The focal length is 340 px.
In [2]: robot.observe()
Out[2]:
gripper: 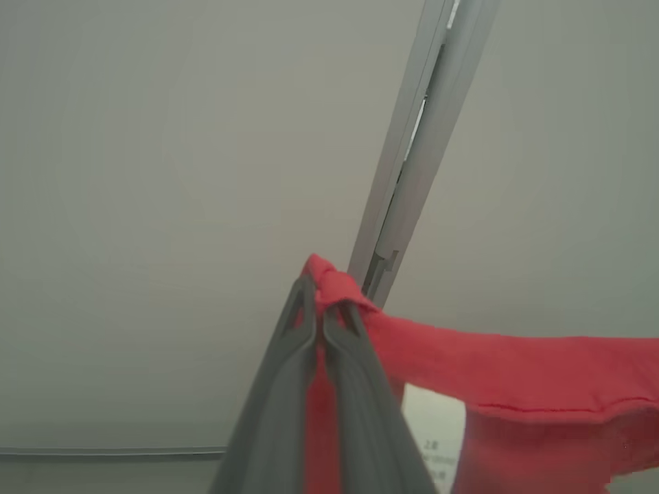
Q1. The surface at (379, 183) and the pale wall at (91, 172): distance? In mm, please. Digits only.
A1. 319

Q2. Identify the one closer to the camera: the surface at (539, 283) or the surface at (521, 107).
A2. surface at (521, 107)

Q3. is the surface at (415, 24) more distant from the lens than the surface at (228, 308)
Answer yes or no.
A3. No

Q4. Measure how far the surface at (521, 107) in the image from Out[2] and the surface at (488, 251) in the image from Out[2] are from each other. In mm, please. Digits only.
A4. 199

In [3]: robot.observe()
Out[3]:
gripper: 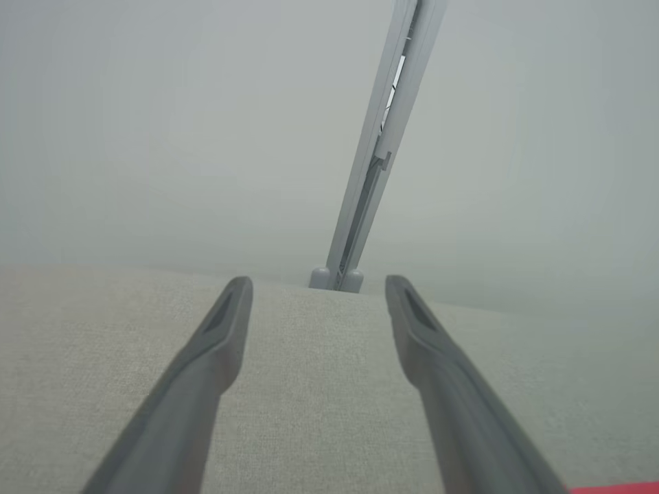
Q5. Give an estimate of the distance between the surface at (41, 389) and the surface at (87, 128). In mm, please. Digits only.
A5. 496

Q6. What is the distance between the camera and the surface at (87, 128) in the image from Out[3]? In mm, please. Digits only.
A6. 568

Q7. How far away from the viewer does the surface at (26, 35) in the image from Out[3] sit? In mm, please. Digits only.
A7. 495

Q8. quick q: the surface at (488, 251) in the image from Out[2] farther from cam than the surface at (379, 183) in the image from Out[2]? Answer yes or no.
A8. Yes

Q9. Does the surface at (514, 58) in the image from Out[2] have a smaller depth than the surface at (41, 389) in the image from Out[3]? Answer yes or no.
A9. No

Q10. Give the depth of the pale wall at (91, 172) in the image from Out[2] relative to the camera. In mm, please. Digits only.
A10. 344

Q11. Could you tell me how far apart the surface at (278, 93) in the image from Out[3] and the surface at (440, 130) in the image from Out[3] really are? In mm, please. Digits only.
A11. 298

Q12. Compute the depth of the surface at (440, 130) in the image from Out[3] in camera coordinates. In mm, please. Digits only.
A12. 625

